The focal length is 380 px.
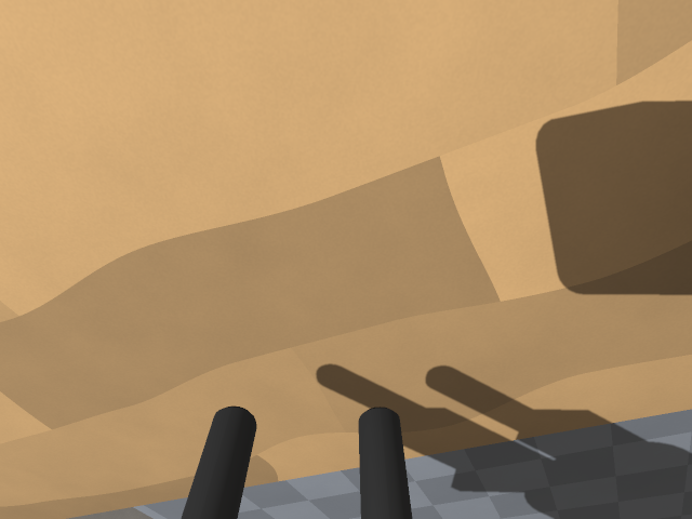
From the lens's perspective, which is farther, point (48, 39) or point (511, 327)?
point (511, 327)

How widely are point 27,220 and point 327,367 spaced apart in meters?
0.10

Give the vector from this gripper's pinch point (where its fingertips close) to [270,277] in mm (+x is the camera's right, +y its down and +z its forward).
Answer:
(-11, -38, 8)

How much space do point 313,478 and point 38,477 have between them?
0.14m

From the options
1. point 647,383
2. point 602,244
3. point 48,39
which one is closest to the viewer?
point 48,39

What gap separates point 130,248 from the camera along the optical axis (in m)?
0.11

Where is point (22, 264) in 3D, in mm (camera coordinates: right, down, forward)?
(-93, 1, 110)

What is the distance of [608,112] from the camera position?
8.2cm

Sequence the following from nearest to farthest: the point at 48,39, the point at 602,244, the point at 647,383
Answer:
1. the point at 48,39
2. the point at 602,244
3. the point at 647,383

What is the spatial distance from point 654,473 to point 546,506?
53mm

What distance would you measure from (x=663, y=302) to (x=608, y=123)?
0.06m

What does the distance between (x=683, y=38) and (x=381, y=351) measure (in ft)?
0.35

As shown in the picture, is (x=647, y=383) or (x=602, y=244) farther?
(x=647, y=383)

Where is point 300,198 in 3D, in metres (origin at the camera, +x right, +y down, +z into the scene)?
(-0.011, -0.015, 0.096)

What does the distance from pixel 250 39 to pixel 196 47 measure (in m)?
0.01

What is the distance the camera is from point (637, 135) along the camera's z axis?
0.09 m

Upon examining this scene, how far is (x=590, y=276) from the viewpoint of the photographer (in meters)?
0.11

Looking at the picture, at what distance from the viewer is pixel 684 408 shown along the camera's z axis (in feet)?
0.47

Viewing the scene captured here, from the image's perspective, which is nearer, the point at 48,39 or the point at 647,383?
the point at 48,39

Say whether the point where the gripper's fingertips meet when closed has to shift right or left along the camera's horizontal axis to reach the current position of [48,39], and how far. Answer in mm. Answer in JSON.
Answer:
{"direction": "left", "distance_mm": 49}

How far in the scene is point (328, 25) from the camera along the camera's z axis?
7.4 cm

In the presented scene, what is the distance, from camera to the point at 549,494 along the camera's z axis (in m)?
0.19

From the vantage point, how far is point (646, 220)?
3.82 inches

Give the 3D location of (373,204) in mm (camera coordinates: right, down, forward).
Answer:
(7, -14, 96)

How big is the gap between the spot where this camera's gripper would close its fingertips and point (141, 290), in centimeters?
6.2

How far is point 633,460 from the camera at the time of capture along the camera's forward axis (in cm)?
16.7
